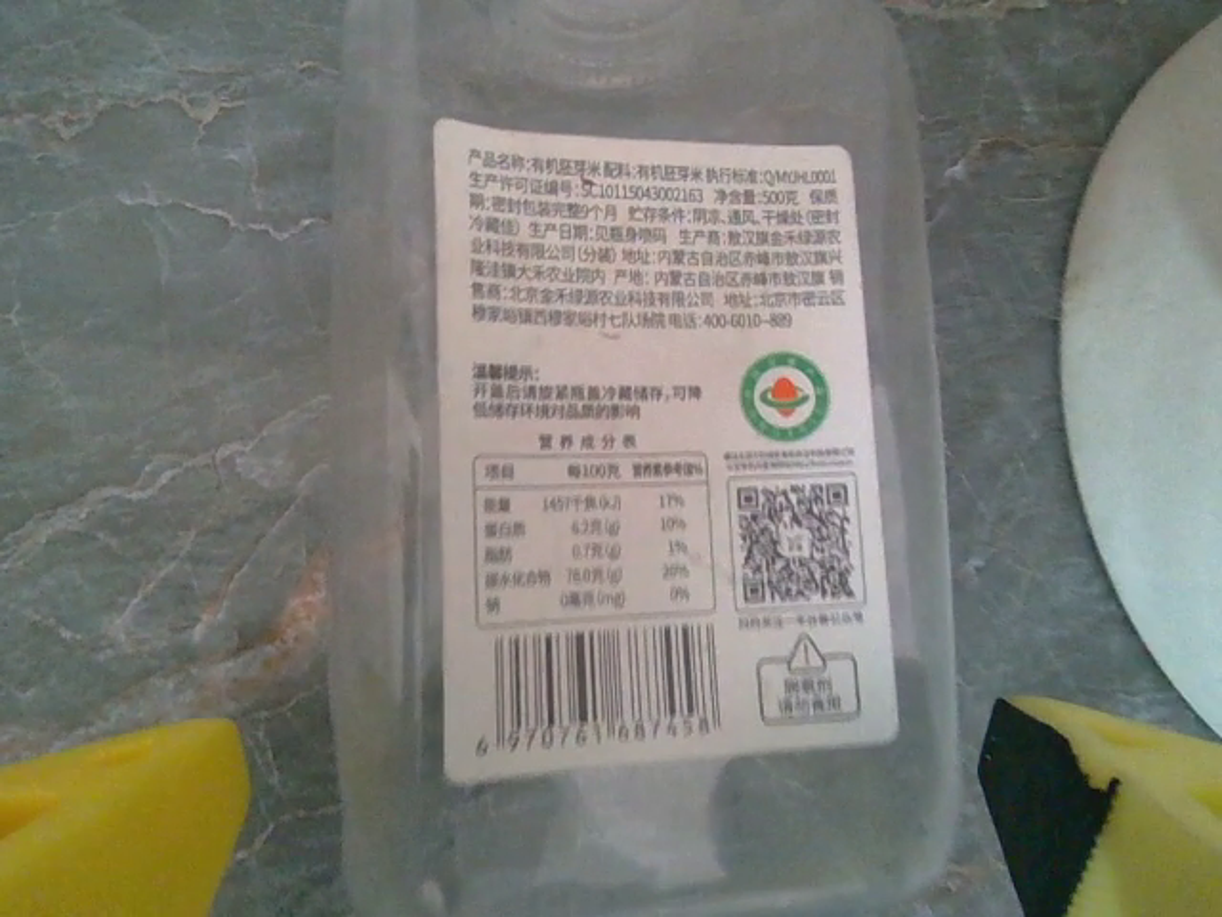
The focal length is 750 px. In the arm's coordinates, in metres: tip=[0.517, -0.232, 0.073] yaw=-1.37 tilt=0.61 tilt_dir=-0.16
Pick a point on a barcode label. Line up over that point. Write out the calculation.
Barcode label: at (617, 677)
Going straight down, the gripper lands at: (608, 735)
Error right in the image ≈ 0.001 m
Error up in the image ≈ 0.007 m
Image right, in the arm's axes = (cos(yaw), sin(yaw)) = (cos(-1.37), sin(-1.37)) = (0.199, -0.980)
Image up, in the arm's axes = (-sin(yaw), cos(yaw)) = (0.980, 0.199)
Move = error right * image right + error up * image up = 0.001 * (0.199, -0.980) + 0.007 * (0.980, 0.199) = (0.007, 0.000) m
Goal = tip + move = (0.517, -0.232) + (0.007, 0.000) = (0.524, -0.232) m
Distance to move = sqrt(0.007^2 + 0.000^2) = 0.007 m
Lined up before moving (within 0.02 m)? 0.007 < 0.02, so yes
